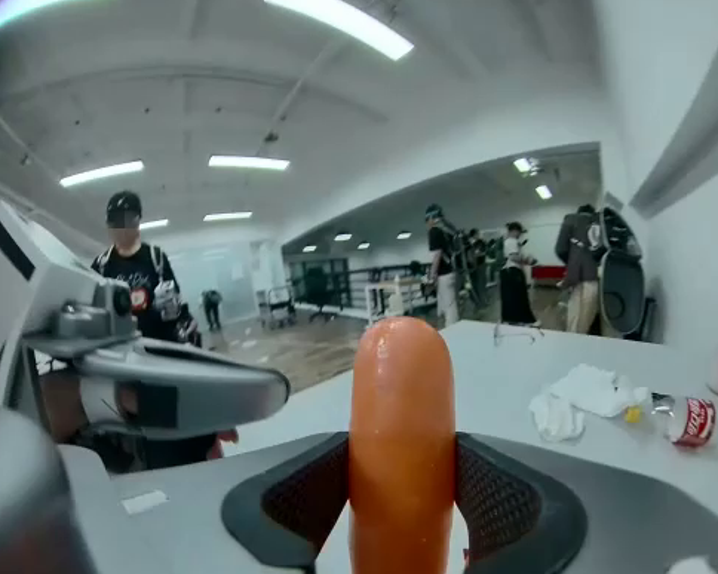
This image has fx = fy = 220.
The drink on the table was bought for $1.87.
What is the distance between the camera and pixel (x=545, y=129) (cm)? Just the number.
153.7
How far is the sausage at (x=402, y=485) to pixel (x=439, y=384) (cm)? Just the number.
4.9
closer one? pixel (x=270, y=359) / the sausage at (x=402, y=485)
sausage at (x=402, y=485)
For pixel (x=493, y=125) and pixel (x=530, y=417), which is farther from the camera?
pixel (x=493, y=125)
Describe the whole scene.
A gripper holds a smooth orange object upright over a white table, with crumpled white material and a bottle lying off to the right. Behind the table is a large white room with bright ceiling lights. Several people are standing around in it, including one in a dark cap and black T-shirt on the left.
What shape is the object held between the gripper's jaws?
Long with a rounded end
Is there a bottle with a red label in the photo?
Yes, on the right.
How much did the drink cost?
The drink cost $1.87.
